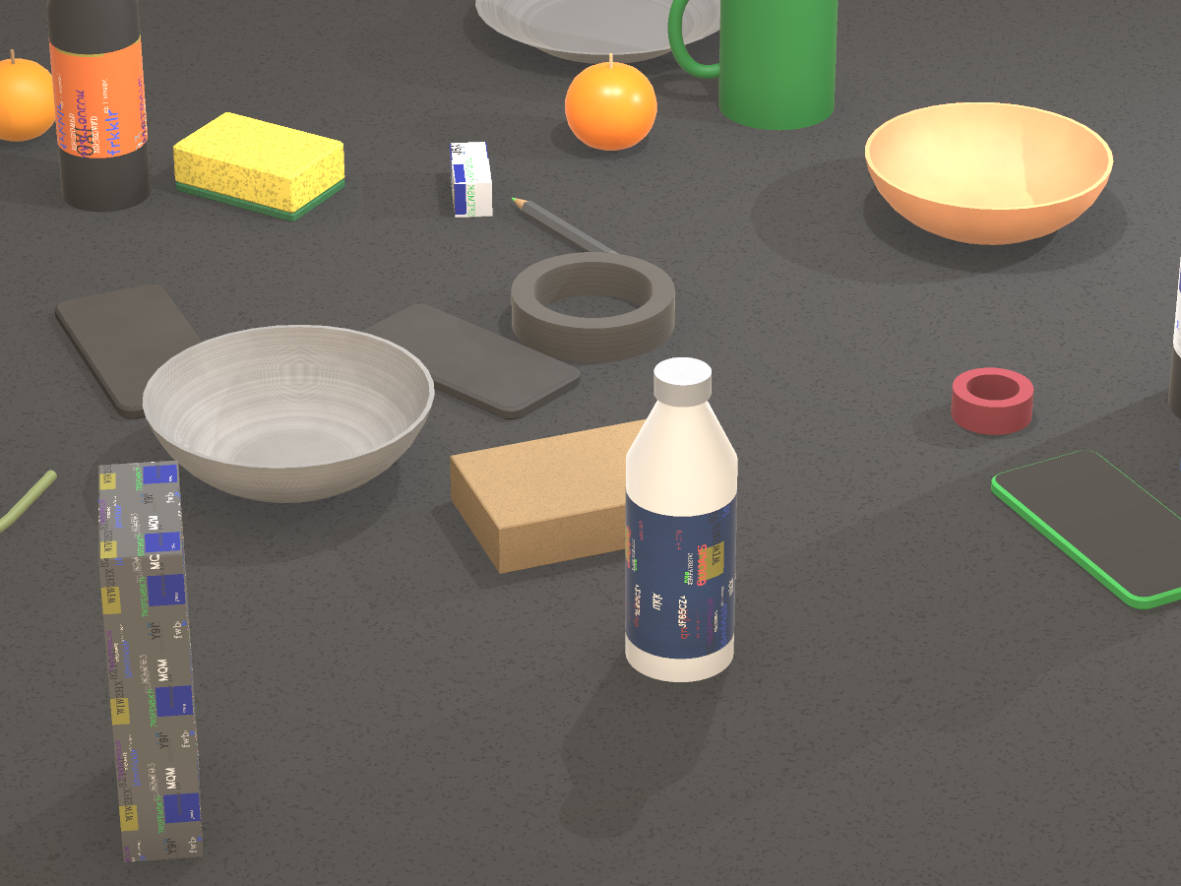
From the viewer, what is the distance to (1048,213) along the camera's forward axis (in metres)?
2.34

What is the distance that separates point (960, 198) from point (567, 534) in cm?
52.2

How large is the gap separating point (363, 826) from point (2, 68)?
85.9cm

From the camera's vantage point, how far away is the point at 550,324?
225.2cm

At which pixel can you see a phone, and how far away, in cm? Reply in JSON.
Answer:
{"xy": [477, 361], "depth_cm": 224.1}

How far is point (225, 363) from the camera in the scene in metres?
2.18

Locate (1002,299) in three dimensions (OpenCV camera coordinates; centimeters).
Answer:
(26.3, -9.2, 232.8)

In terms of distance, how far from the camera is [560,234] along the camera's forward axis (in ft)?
7.88

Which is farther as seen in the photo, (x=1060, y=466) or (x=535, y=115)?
(x=535, y=115)

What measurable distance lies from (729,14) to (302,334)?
0.49 metres

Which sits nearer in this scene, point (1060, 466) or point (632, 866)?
point (632, 866)

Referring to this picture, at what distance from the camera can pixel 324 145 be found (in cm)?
244.8

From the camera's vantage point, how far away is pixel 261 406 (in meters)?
2.19

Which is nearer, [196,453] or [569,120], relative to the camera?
[196,453]

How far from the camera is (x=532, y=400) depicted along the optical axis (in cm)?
220.1

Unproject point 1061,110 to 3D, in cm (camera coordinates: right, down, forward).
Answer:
(33.3, -23.5, 257.3)

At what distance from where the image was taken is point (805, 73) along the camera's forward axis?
252.9 cm

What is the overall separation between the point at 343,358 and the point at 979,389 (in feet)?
1.26
